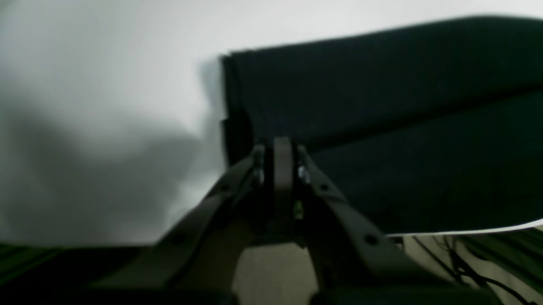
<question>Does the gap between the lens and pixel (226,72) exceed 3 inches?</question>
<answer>yes</answer>
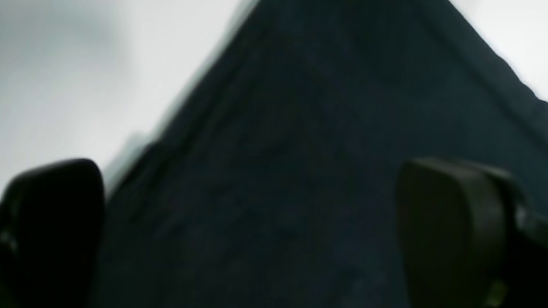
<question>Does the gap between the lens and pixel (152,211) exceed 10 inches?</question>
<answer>no</answer>
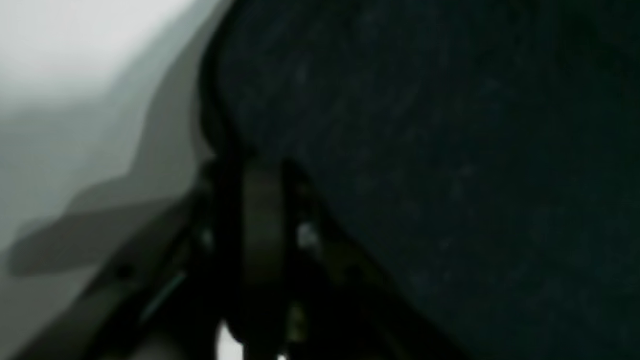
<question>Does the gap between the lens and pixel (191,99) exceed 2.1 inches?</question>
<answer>yes</answer>
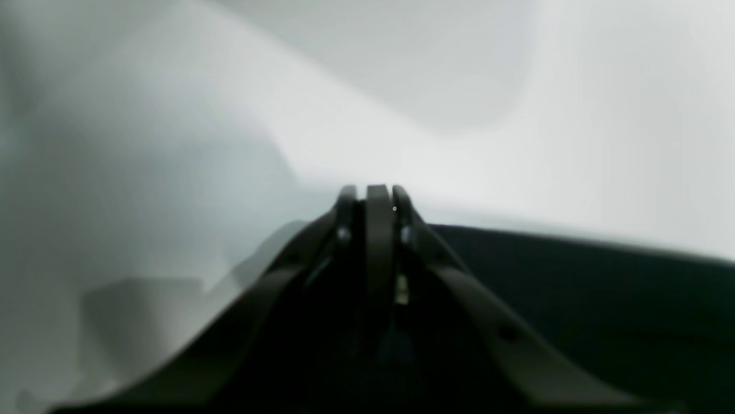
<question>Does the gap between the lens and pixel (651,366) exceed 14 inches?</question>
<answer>no</answer>
